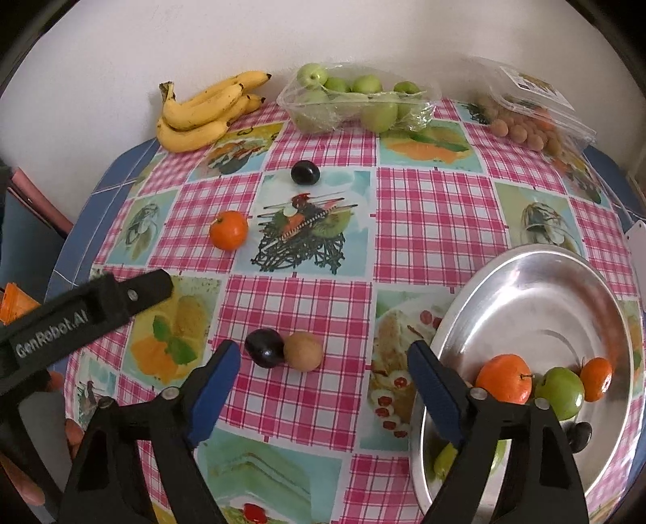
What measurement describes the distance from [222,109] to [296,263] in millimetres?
280

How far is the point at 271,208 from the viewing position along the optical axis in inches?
9.21

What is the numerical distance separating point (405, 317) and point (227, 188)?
235mm

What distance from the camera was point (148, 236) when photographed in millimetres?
263

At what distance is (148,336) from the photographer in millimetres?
201

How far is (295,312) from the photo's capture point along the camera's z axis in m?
0.18

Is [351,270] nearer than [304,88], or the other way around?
[351,270]

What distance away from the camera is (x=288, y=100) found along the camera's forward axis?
23.5 centimetres

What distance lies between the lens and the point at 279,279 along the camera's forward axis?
0.20 meters

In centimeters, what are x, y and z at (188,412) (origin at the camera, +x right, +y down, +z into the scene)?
(-4.3, 4.4, 6.3)

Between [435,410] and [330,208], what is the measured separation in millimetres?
187

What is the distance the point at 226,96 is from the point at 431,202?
31.4 cm

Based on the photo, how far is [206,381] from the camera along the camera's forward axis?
77 mm

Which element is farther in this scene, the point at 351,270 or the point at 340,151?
the point at 340,151

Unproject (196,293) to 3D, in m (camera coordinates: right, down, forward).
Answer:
(-0.117, 0.015, 0.210)

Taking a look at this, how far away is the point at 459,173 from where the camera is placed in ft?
0.69

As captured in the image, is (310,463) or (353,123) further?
(353,123)

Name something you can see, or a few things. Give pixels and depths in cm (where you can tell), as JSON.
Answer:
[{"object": "bowl", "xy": [537, 306]}, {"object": "dark plum", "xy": [264, 348], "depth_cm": 15.5}, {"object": "brown round fruit", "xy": [302, 350], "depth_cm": 15.1}]
